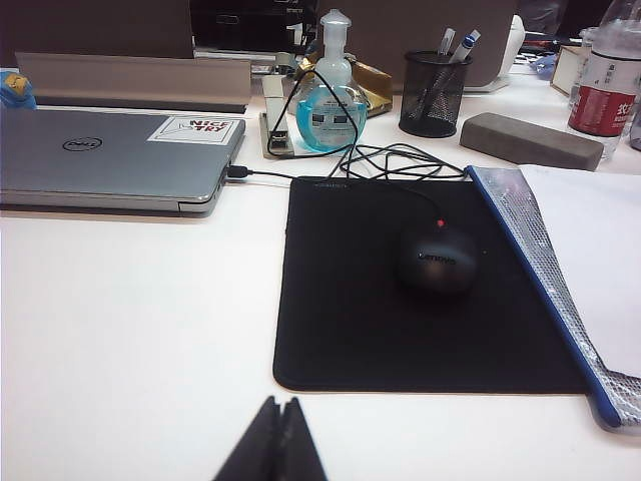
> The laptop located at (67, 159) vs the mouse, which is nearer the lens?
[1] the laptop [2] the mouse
2
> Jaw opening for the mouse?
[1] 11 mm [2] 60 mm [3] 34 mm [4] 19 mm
2
